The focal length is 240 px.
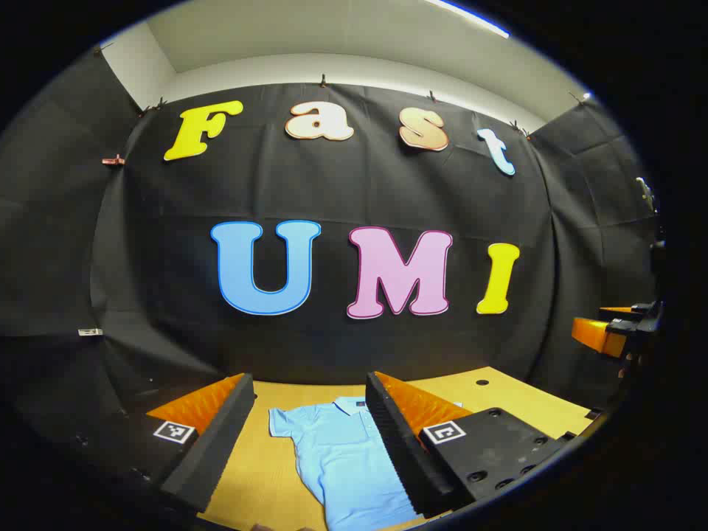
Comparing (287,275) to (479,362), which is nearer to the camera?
(287,275)

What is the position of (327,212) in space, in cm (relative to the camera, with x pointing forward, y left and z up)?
(68.2, 7.4, 18.1)

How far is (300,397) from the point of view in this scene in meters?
0.63

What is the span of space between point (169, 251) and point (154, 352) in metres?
0.40

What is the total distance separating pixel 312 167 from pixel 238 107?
0.46 metres

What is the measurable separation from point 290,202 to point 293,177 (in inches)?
3.85

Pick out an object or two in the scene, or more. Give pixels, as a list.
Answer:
- wooden table [261,473]
- light blue polo shirt [342,457]

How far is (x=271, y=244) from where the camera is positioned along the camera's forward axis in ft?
2.11

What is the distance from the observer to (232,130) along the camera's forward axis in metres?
0.63

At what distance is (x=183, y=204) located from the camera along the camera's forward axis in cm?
58.2

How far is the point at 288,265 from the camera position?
65.4 cm

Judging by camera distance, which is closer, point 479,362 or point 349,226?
point 349,226

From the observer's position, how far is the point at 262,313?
0.64 metres

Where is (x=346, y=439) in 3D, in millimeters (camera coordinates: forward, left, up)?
(423, -10, -472)

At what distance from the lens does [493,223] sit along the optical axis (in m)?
0.78

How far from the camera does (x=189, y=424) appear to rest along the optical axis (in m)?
0.06

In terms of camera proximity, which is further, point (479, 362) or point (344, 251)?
point (479, 362)

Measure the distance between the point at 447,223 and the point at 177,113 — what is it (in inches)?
47.08
